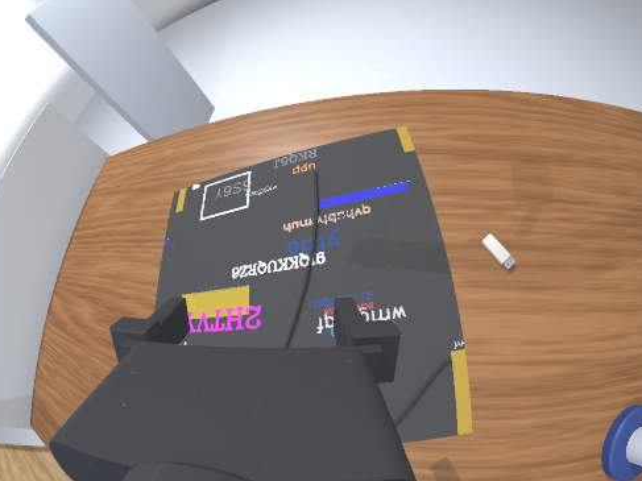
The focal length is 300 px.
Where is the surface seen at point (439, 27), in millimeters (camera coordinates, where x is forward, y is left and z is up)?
(1480, -792, 1380)

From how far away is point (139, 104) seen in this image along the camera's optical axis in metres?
1.131

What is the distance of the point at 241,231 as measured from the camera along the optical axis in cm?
41.3

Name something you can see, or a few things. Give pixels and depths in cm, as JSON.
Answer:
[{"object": "plug", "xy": [498, 251], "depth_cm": 29.1}]

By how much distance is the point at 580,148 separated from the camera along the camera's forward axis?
310mm

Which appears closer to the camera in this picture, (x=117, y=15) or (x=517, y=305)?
(x=517, y=305)

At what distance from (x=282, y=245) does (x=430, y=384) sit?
244mm

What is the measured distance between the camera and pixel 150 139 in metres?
1.248

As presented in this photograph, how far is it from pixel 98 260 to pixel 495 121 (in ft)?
2.545

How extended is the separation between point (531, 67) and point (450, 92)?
1387 mm

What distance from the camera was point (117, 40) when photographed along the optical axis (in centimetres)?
93.0

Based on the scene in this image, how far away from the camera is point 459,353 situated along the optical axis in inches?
10.53

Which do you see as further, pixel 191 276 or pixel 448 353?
pixel 191 276

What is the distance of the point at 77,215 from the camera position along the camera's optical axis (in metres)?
0.611

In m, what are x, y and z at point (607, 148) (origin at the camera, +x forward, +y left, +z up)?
(0.295, -0.447, 0.146)

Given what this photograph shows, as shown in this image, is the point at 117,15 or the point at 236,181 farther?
the point at 117,15

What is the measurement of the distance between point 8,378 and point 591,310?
1.087 meters

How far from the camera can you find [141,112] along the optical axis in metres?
1.154
